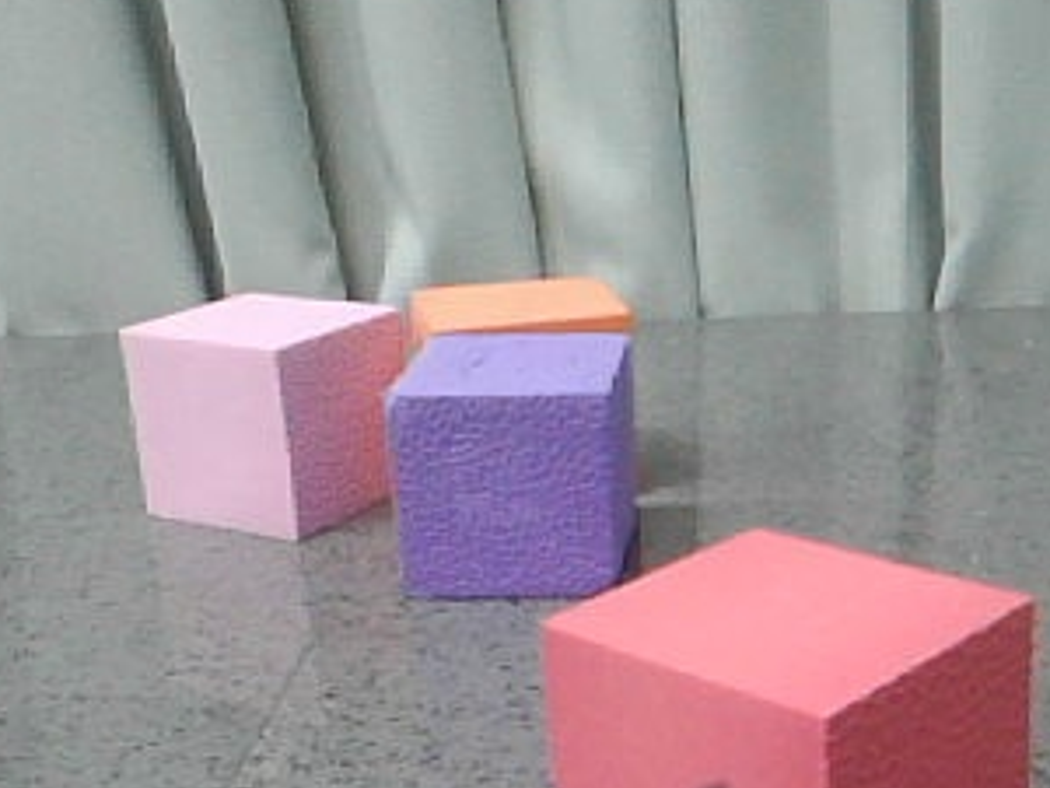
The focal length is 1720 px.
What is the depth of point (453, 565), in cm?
46.5
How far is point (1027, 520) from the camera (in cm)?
50.7
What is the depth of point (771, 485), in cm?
54.8
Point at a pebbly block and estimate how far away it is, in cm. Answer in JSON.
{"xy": [509, 425], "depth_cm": 44.7}
